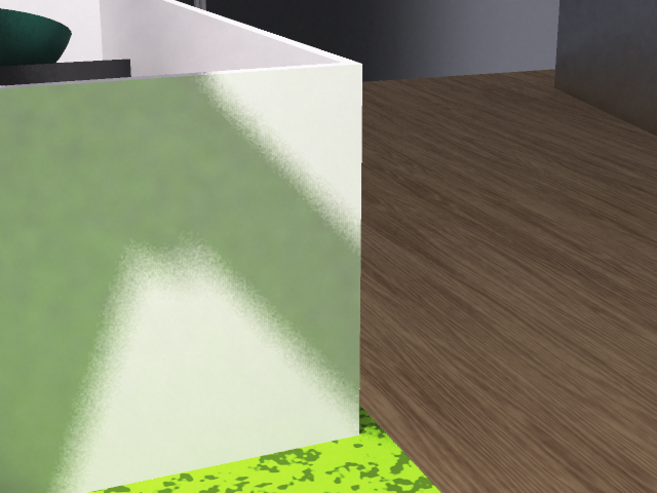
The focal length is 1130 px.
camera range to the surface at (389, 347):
2.59 m
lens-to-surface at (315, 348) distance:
0.64 m
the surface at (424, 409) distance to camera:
2.29 m
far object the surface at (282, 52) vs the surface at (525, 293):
The surface at (525, 293)
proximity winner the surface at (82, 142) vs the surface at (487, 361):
The surface at (82, 142)
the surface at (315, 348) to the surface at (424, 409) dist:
1.69 m
